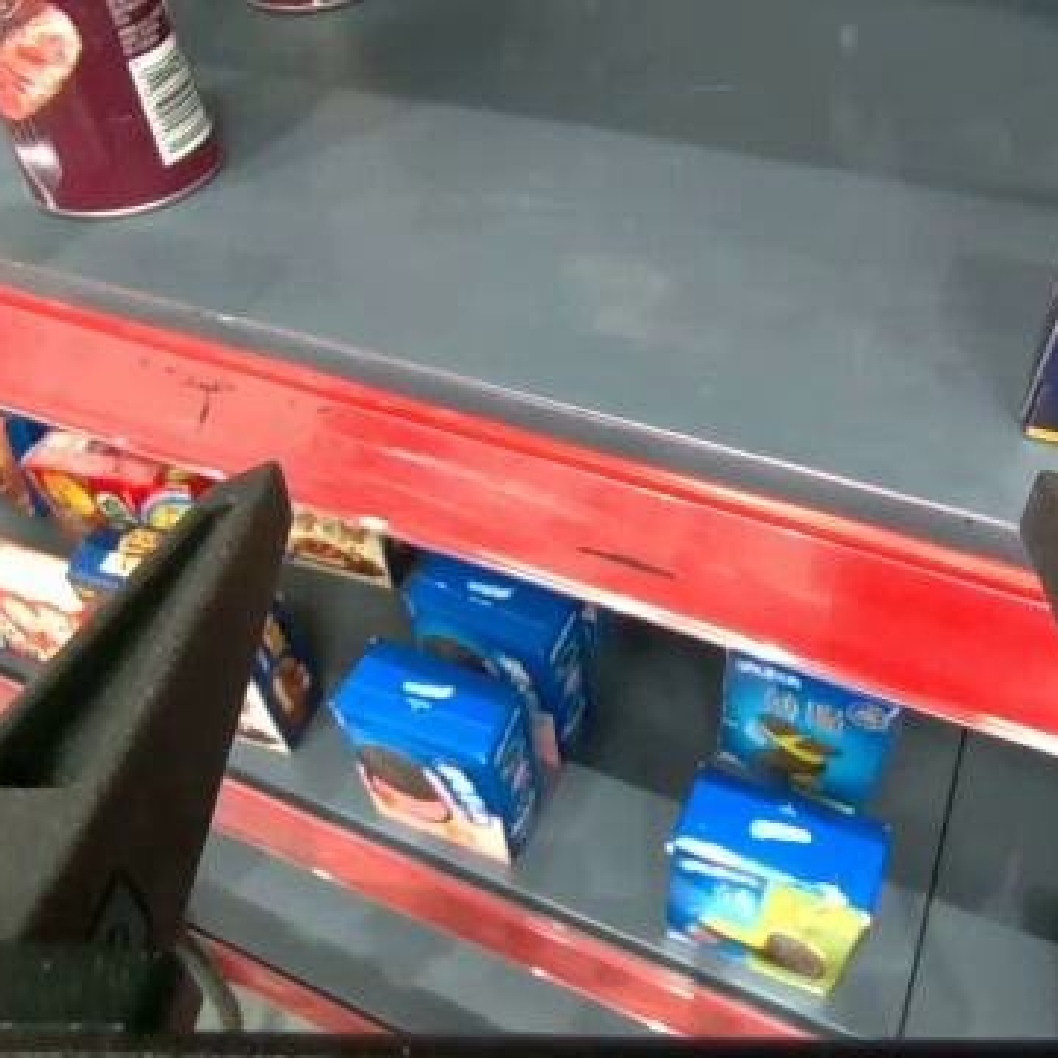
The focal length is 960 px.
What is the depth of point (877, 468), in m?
0.233
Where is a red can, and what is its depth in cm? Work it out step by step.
Position in the image: (86, 77)
Opposite edges: (2, 124), (179, 50)
Apparent span = √((179 - 2)² + (124 - 50)²) = 192 px
Actual span ≈ 6.0 cm
Depth = focal length · actual span / apparent span = 960 · 6.0 / 192 = 30.0 cm
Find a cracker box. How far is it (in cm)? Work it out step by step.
Position in the image: (780, 862)
Opposite edges: (668, 848), (869, 915)
Apparent span = √((869 - 668)² + (915 - 848)²) = 212 px
Actual span ≈ 9.9 cm
Depth = focal length · actual span / apparent span = 960 · 9.9 / 212 = 44.8 cm
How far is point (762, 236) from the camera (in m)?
0.300
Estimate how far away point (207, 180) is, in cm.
33.8
